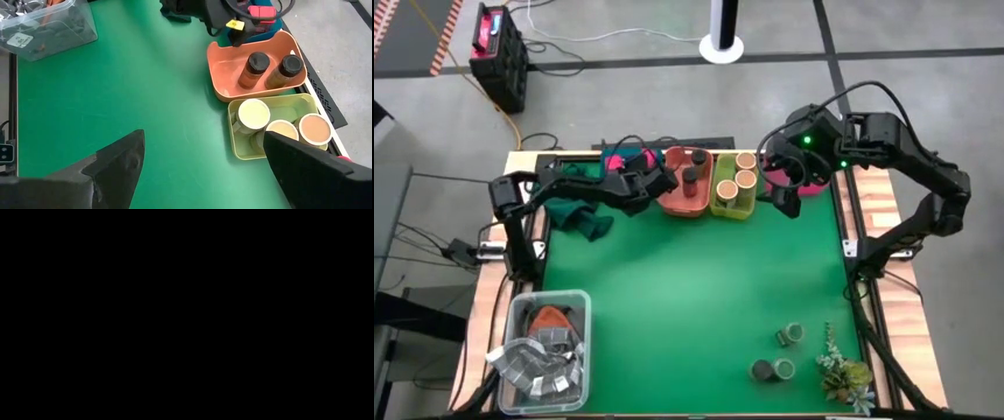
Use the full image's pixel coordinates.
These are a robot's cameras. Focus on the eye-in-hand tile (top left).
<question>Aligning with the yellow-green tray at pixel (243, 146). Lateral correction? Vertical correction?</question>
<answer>Jog 11.5 centimetres right and 19.1 centimetres down.</answer>
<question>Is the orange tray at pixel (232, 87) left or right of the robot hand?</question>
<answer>Right!</answer>
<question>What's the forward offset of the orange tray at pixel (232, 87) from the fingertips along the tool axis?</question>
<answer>Close to 37.6 centimetres.</answer>
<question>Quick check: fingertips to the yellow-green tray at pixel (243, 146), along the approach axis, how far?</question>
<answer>Still 28.3 centimetres.</answer>
